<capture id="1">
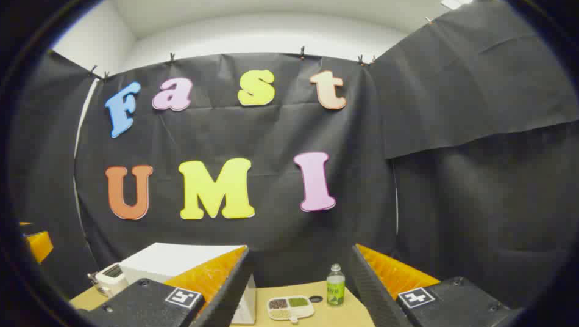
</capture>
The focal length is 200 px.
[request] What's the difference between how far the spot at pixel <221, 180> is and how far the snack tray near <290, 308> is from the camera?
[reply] Behind the snack tray near <290, 308>, at a greater camera distance, sits the spot at pixel <221, 180>, by 34.6 centimetres.
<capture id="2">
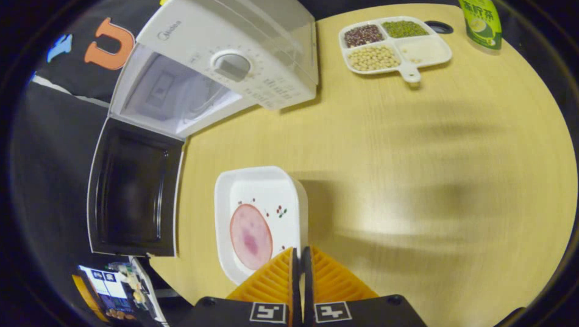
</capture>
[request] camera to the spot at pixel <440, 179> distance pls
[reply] The spot at pixel <440, 179> is at a depth of 14.2 centimetres.
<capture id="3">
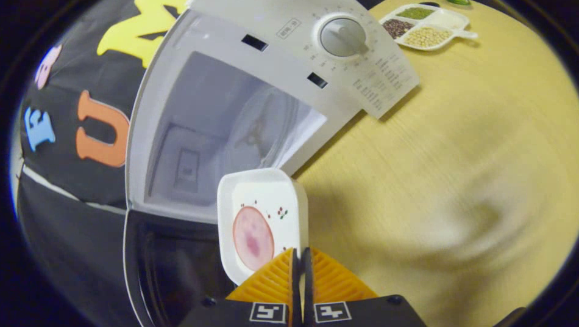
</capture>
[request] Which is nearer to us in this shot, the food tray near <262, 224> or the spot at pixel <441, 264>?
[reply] Between the food tray near <262, 224> and the spot at pixel <441, 264>, the lens is nearest to the spot at pixel <441, 264>.
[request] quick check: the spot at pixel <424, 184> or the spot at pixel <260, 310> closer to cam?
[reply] For the spot at pixel <424, 184> versus the spot at pixel <260, 310>, closer to the camera is the spot at pixel <260, 310>.
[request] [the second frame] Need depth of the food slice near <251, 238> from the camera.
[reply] Relative to the camera, the food slice near <251, 238> sits at a depth of 19.7 centimetres.
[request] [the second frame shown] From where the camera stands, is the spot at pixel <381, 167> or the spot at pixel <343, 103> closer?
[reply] Looking at the spot at pixel <381, 167> and the spot at pixel <343, 103>, what sits nearer the lens is the spot at pixel <381, 167>.
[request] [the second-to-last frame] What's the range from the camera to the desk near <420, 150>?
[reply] The depth of the desk near <420, 150> is 16.0 centimetres.
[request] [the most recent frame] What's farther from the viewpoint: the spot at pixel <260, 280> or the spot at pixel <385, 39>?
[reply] Of the pair the spot at pixel <260, 280> and the spot at pixel <385, 39>, the one farther out is the spot at pixel <385, 39>.
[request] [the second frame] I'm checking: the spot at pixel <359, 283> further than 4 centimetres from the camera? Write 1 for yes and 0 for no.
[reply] 1
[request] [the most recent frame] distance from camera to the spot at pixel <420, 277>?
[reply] The image puts the spot at pixel <420, 277> at a depth of 11.0 centimetres.
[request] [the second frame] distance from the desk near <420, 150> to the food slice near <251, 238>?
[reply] A straight line from the desk near <420, 150> to the food slice near <251, 238> would be 20.6 centimetres long.
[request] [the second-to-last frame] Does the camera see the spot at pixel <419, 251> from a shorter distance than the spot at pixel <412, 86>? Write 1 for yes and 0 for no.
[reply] 1
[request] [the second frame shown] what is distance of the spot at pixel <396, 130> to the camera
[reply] Relative to the camera, the spot at pixel <396, 130> sits at a depth of 18.0 centimetres.
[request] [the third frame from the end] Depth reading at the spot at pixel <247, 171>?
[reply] The spot at pixel <247, 171> has a depth from the camera of 90.6 centimetres.
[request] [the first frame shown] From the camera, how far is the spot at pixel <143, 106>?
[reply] The depth of the spot at pixel <143, 106> is 82.0 centimetres.
